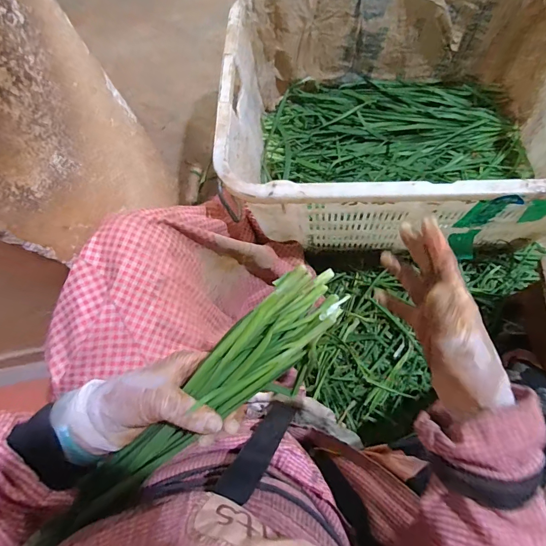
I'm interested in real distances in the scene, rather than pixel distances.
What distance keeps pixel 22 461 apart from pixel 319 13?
0.797 m

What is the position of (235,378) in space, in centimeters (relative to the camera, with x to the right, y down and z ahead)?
(-2.8, 8.2, 30.7)

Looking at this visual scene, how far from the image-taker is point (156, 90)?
108.9 cm

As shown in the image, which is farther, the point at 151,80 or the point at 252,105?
the point at 151,80

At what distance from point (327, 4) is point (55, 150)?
565mm

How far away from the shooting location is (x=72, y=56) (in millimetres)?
516

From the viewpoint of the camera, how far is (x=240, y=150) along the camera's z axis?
632mm

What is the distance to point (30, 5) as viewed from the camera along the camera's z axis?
1.446 feet

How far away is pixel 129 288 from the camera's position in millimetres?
426

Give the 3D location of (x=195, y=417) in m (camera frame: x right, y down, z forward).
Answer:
(-0.058, 0.110, 0.302)

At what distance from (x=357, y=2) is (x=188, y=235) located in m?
0.559

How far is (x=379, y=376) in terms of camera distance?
0.714 metres

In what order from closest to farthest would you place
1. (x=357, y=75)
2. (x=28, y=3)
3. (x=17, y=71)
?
(x=17, y=71), (x=28, y=3), (x=357, y=75)

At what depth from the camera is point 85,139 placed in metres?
0.504

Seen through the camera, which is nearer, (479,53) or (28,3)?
(28,3)

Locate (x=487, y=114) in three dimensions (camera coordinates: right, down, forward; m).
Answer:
(0.481, -0.357, 0.756)

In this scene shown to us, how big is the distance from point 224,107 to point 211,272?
26.7 centimetres

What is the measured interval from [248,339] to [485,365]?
0.176 metres

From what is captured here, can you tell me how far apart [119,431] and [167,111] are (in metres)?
0.967

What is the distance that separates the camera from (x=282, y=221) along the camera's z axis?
66.3cm

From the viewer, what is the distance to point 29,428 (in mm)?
320

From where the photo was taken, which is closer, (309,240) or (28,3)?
(28,3)

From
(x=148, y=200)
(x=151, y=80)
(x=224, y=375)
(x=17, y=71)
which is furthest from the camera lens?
(x=151, y=80)
